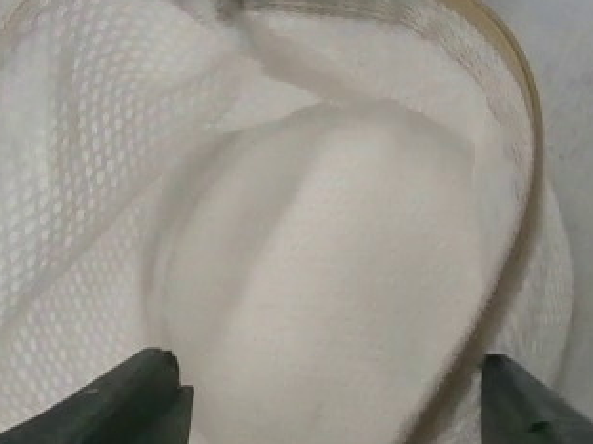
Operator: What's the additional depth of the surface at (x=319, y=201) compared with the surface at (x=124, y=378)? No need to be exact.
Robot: 0.18 m
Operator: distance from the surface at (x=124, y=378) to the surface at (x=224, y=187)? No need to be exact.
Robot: 0.20 m
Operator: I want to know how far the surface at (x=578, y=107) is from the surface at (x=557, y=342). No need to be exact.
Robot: 0.08 m
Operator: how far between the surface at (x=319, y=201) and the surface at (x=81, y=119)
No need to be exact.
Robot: 0.11 m
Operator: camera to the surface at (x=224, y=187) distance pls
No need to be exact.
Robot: 0.33 m
